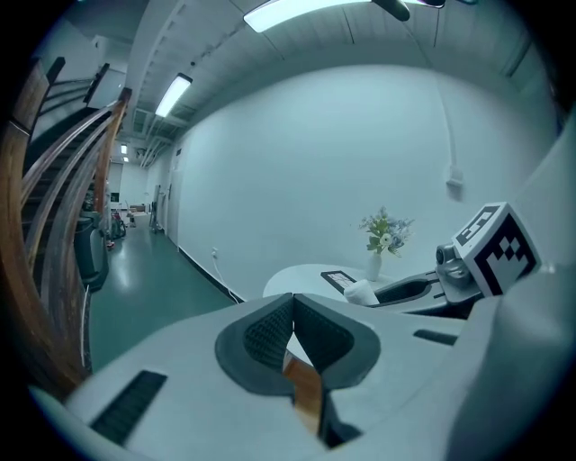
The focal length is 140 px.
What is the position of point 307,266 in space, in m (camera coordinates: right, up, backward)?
(0.077, -0.174, -0.620)

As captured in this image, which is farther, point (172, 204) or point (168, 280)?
point (172, 204)

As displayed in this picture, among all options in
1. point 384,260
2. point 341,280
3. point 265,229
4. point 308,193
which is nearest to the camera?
point 341,280

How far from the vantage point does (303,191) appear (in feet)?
2.68

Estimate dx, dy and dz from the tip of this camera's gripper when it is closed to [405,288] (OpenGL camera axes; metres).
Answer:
(0.138, -0.023, -0.025)

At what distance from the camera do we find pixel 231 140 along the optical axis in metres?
1.15

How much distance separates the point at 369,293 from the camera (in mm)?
140

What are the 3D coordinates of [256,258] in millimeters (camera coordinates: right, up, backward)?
(-272, -235, -1030)

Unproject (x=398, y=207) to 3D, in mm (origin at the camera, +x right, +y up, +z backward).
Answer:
(542, 108, -580)

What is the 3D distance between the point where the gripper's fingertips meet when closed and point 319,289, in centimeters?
37.1

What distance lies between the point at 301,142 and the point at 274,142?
0.23 metres

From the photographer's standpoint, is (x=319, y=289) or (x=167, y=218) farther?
(x=167, y=218)

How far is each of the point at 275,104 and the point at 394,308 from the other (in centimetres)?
137.8

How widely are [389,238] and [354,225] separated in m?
0.30

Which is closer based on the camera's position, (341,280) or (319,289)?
(319,289)

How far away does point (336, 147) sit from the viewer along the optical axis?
0.71m

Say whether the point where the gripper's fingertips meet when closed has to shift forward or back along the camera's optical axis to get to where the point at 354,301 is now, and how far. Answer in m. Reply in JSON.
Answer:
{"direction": "forward", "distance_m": 0.031}

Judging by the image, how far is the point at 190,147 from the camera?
1.66m

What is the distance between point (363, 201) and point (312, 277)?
1.553ft

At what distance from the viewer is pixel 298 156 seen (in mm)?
823

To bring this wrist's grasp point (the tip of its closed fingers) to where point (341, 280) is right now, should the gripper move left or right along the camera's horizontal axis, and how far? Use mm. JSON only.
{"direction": "right", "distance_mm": 191}

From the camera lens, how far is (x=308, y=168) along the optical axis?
2.612 ft

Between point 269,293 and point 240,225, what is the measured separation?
0.83 m

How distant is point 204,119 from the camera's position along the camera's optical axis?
148.1 centimetres

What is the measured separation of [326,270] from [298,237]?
31.3 cm

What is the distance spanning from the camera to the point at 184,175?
172.7 centimetres

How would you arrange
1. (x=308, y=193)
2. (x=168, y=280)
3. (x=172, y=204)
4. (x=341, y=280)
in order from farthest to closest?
(x=172, y=204) → (x=168, y=280) → (x=308, y=193) → (x=341, y=280)
